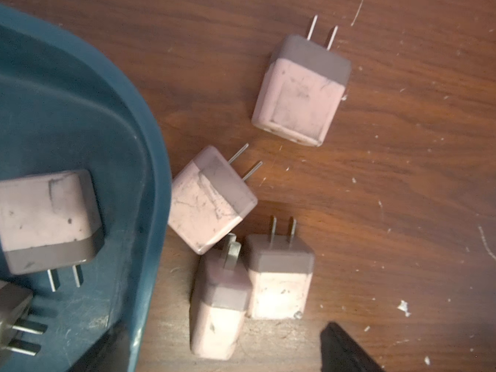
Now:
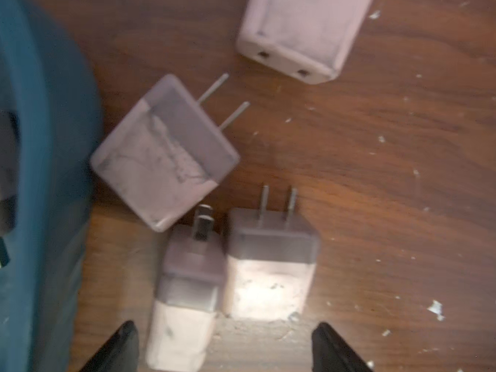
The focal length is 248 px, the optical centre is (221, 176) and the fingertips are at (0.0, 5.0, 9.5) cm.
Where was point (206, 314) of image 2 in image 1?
[239, 313]
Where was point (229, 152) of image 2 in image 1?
[251, 196]
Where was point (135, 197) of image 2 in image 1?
[186, 230]
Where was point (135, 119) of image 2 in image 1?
[189, 177]
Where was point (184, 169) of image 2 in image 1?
[221, 210]
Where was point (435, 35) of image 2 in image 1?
[385, 110]
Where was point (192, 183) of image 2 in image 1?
[226, 219]
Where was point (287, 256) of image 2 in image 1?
[292, 268]
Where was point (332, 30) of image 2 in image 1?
[317, 118]
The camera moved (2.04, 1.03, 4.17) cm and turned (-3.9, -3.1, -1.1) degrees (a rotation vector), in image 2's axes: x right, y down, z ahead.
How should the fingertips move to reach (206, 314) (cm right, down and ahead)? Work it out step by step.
In image 1: (239, 313)
Lens distortion: small
Corrected for the turn = (239, 313) rotated by (3.9, 3.1, 1.1) degrees = (249, 293)
Shift in x = 249 − 206 = 43 px
Pixels from centre = 249 − 221 = 28 px
Depth = (focal length × move right − pixels from centre × move ahead) / shift = (248 × 2.04 − 28 × 4.17) / 43 = (505.92 − 116.76) / 43 = 389.16 / 43 = 9.1 cm
Right of the camera ≈ -0.5 cm
Down from the camera ≈ 4.7 cm
Offset = (right, down, depth) − fingertips = (-0.5, 4.7, 9.1) − (0.0, 5.0, 9.5) = (-0.5, -0.3, -0.4) cm
Between the fingers? yes
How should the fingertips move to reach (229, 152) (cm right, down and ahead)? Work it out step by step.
In image 1: (251, 196)
Lens distortion: small
Corrected for the turn = (251, 196) rotated by (3.9, 3.1, 1.1) degrees = (264, 180)
Shift in x = 264 − 229 = 35 px
Pixels from centre = 264 − 221 = 43 px
Depth = (focal length × move right − pixels from centre × move ahead) / shift = (248 × 2.04 − 43 × 4.17) / 35 = (505.92 − 179.31) / 35 = 326.61 / 35 = 9.3 cm
Right of the camera = (x − centre x) × depth / focal length = (229 − 221) × 9.3 / 248 = 0.3 cm
Down from the camera = (y − centre y) × depth / focal length = (152 − 176) × 9.3 / 248 = -0.9 cm
Offset = (right, down, depth) − fingertips = (0.3, -0.9, 9.3) − (0.0, 5.0, 9.5) = (0.3, -5.9, -0.2) cm
Between the fingers? no
